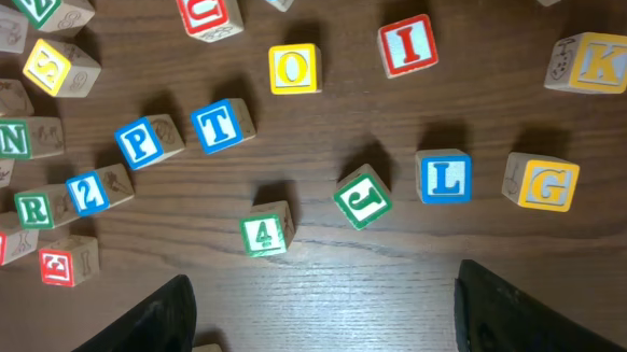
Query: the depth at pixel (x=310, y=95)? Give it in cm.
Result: The depth is 25.1 centimetres.
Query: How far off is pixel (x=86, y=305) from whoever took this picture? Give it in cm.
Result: That's 32.4 centimetres.
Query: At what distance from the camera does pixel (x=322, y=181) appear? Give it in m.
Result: Close to 0.264 metres.
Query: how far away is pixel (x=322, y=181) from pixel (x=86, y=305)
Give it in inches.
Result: About 10.0 inches apart.
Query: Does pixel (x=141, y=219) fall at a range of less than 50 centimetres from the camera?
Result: Yes.
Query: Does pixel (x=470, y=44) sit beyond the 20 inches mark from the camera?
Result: No.
